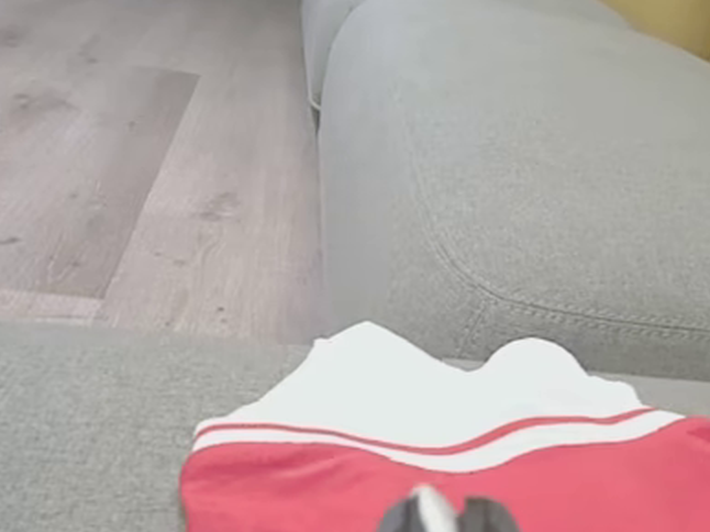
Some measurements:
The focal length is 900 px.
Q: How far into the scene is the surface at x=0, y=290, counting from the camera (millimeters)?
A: 1141 mm
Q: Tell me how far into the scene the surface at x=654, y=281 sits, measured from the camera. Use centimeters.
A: 52.4 cm
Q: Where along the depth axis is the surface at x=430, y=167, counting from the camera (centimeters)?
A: 68.5 cm
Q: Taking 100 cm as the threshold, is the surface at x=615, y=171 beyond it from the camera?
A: no
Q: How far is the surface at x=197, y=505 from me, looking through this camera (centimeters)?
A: 21.2 cm
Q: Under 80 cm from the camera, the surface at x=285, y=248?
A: no
